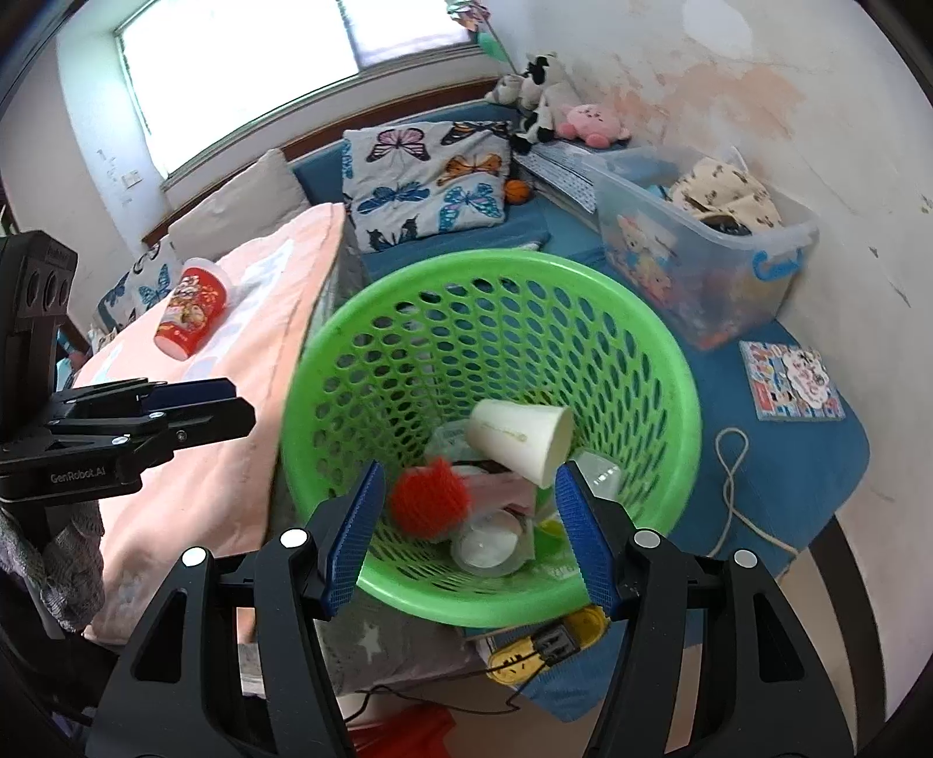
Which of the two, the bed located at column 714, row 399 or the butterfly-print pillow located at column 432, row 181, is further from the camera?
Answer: The butterfly-print pillow.
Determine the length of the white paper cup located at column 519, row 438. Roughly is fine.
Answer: Roughly 10 cm.
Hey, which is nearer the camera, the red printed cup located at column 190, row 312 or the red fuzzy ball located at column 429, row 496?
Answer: The red fuzzy ball.
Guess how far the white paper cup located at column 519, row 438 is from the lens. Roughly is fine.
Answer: Roughly 30 cm.
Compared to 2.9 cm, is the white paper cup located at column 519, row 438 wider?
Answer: Yes.
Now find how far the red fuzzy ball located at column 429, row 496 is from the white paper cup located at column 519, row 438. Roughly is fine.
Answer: Roughly 9 cm.
